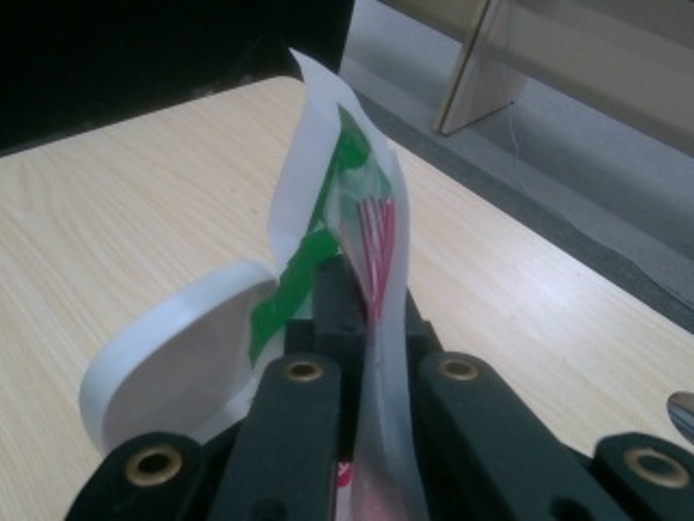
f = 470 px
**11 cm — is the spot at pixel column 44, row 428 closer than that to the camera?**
No.

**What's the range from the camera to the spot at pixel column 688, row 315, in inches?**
58.6

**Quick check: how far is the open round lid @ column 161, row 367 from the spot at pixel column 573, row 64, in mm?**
1714

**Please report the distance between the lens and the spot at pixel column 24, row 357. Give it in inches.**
11.2

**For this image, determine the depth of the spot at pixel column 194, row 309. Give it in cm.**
12.3

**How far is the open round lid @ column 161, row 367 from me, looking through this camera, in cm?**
12.3

